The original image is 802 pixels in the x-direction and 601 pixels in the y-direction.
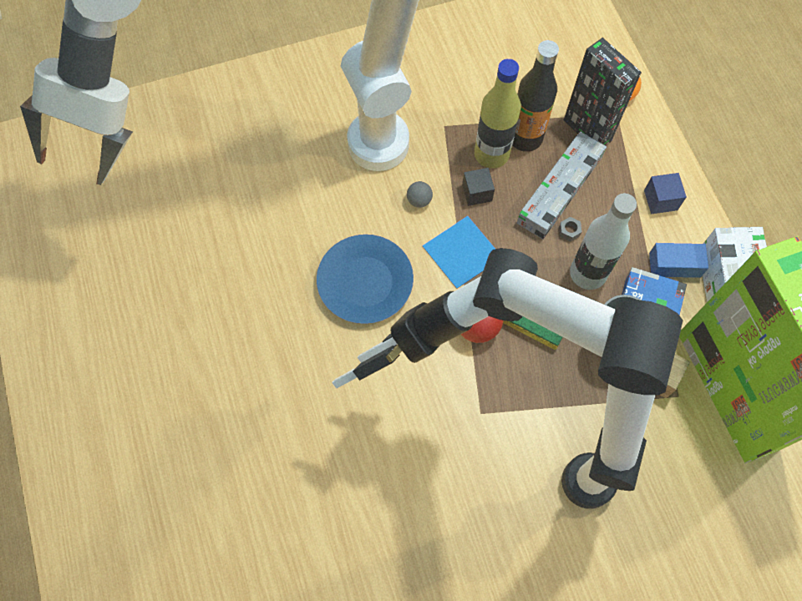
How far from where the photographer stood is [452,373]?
1.267m

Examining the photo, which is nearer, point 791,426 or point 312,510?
point 791,426

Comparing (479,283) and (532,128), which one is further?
(532,128)

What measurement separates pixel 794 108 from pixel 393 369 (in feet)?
5.452

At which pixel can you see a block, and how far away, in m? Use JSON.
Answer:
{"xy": [665, 193], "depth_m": 1.330}

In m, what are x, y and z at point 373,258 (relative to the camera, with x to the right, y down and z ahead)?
(-0.045, -0.067, 1.333)

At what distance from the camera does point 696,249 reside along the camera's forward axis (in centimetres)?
130.2

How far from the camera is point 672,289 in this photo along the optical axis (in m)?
1.286

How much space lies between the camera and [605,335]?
719mm

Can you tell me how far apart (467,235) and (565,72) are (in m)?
0.371

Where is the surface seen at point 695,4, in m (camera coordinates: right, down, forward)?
(0.868, -0.873, 2.457)

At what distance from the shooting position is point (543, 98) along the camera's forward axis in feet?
4.182

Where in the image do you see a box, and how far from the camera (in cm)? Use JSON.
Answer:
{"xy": [601, 92], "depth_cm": 129.4}

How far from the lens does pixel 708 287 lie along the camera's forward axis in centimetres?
130.5

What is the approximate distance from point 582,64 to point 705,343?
46.4cm

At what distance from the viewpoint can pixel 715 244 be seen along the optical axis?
127.1 cm

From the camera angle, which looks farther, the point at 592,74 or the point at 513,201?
the point at 513,201

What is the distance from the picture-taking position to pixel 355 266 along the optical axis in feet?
4.354

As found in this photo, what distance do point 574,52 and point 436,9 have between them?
0.262 meters
